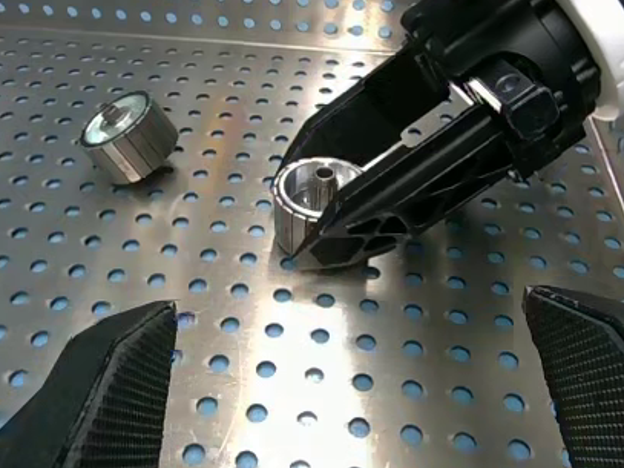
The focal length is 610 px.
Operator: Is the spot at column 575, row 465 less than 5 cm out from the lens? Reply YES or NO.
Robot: NO.
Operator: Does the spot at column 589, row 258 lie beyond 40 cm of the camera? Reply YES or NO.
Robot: NO.
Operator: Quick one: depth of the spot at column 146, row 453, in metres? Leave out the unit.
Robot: 0.085
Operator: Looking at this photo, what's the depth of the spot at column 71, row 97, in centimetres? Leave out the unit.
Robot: 29.6
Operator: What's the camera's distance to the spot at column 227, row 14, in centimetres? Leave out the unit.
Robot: 33.0
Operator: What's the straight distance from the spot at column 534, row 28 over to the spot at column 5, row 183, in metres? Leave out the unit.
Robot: 0.210
